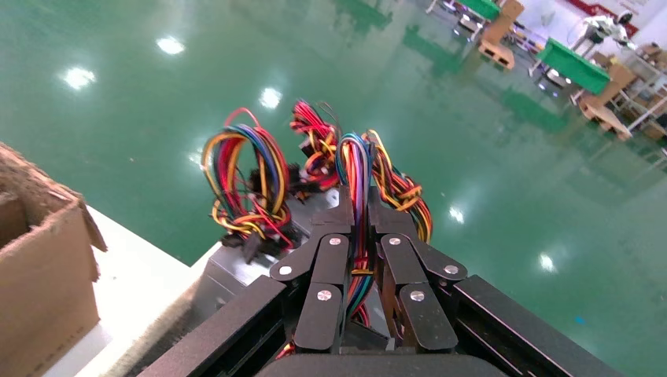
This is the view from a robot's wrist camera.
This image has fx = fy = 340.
Okay, the surface at 6,272 versus the surface at 78,271: which one's closer to the camera? surface at 6,272
Can you tell how far the surface at 88,227 is from the camera (m)? 0.367
Kindly provide the distance between the surface at 216,175 and the surface at 62,195. In m, please. 0.158
Less than 0.7m from the camera: is that where the surface at 216,175 is? Write 1 for yes and 0 for no. 1
What's the straight distance from the surface at 6,272 over to the surface at 28,192 (m)? 0.082
